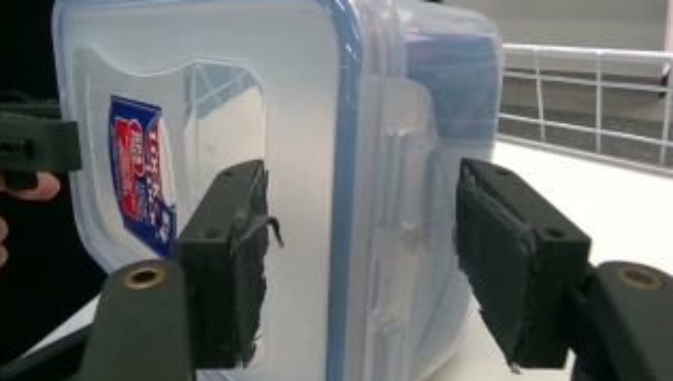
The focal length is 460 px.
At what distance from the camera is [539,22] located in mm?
1551

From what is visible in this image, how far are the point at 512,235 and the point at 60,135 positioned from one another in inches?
7.89

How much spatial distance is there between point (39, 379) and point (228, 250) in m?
0.030

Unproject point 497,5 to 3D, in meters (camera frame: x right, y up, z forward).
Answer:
(0.560, 0.647, 1.599)

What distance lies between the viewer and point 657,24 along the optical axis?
4.435 ft

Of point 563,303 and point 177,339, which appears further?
point 563,303

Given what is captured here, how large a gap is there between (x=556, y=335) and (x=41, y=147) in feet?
0.707

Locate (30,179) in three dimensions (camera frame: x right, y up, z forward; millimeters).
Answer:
(-173, 6, 254)

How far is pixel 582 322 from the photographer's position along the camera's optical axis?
0.233ft

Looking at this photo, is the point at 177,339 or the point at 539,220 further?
the point at 539,220

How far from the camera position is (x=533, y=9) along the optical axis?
153.0cm

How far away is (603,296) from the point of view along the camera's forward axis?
0.217 ft

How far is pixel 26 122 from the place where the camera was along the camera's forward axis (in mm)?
201

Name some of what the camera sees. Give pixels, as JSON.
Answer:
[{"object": "container", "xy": [299, 75]}]

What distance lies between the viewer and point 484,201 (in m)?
0.093

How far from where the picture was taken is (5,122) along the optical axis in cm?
20.3

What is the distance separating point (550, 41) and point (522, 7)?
0.151 m
